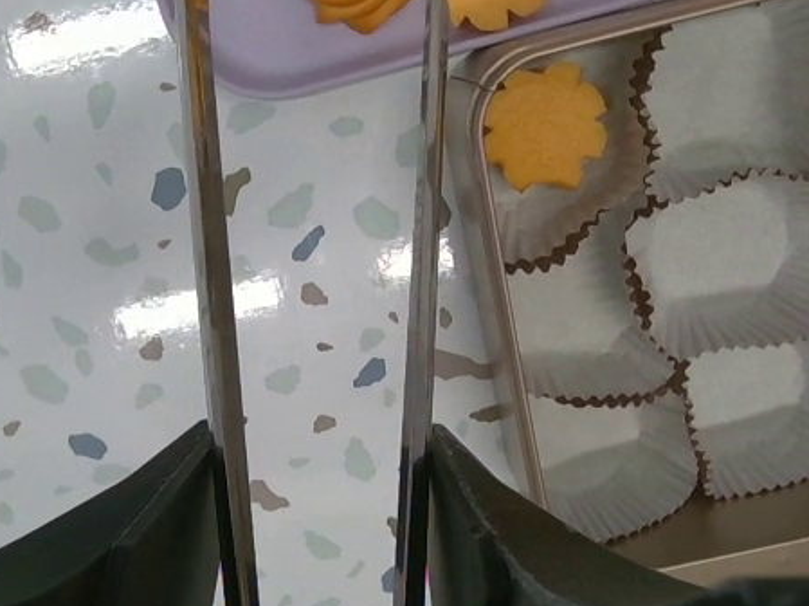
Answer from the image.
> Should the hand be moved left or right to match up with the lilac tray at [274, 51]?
left
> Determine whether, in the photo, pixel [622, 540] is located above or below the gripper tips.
below
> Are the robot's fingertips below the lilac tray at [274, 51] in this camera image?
yes
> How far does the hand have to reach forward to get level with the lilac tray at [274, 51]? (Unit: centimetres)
14.1
